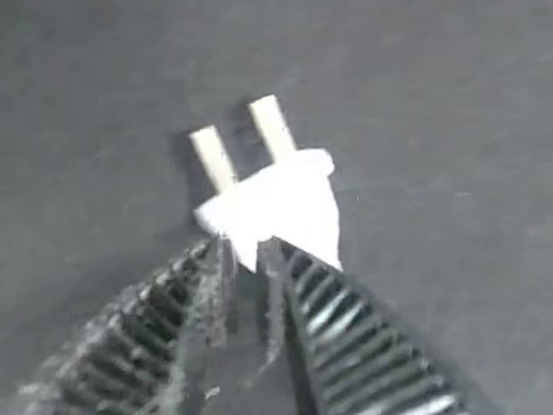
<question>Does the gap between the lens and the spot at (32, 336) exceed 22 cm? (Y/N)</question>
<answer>N.</answer>
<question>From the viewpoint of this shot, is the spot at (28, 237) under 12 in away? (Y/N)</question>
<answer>Y.</answer>
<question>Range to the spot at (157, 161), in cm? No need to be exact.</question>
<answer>About 13 cm.</answer>
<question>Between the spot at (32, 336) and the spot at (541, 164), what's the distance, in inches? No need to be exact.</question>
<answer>About 5 in.</answer>
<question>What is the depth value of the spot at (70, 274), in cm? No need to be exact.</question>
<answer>About 13 cm.</answer>
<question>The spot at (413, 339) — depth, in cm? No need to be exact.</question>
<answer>About 10 cm.</answer>
